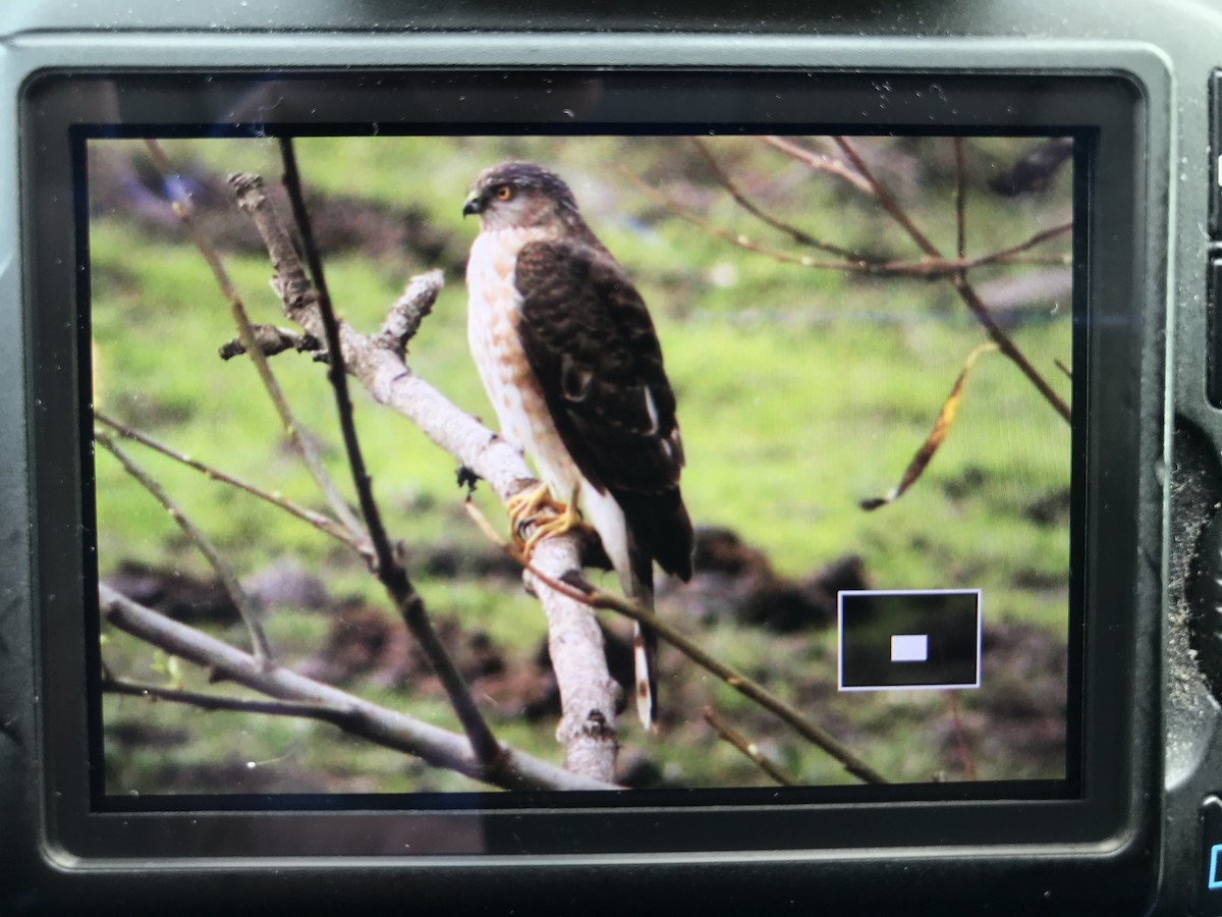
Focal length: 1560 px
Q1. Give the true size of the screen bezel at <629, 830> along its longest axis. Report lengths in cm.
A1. 7.2 centimeters

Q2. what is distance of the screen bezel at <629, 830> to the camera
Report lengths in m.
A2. 0.101 meters

